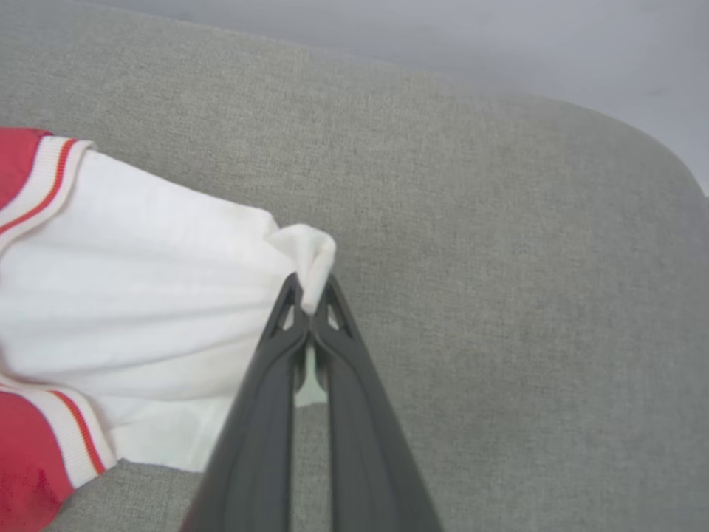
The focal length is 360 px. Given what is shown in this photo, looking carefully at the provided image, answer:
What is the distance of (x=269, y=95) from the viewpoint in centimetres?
21.1

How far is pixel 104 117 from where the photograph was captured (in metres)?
0.180

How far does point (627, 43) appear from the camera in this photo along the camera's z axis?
0.387m

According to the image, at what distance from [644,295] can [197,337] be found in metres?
0.266

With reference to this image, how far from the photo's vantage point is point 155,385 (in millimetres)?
139

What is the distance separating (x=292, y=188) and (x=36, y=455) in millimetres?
169

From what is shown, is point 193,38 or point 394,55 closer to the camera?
point 193,38

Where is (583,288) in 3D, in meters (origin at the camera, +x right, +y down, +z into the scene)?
(0.134, 0.013, 0.230)

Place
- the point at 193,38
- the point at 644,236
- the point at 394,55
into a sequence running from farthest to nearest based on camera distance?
the point at 394,55, the point at 644,236, the point at 193,38

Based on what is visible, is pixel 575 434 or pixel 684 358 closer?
pixel 575 434

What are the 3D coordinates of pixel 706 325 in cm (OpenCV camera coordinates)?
(23.0, 3.9, 25.6)

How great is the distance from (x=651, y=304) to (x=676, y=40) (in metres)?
0.313

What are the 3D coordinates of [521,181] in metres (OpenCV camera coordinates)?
(0.104, -0.053, 0.240)

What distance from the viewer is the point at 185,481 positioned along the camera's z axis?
0.492 ft

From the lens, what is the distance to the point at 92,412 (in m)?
0.135

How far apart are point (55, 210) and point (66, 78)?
0.100m

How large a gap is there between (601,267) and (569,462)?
0.379 ft

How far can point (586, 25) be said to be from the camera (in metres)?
0.371

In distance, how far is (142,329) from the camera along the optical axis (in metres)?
0.138

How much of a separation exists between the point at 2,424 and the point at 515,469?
23.7cm

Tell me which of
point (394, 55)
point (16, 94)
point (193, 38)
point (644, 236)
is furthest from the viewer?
point (394, 55)

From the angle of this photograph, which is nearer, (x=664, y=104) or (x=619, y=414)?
(x=619, y=414)

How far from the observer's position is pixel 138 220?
14.4 cm
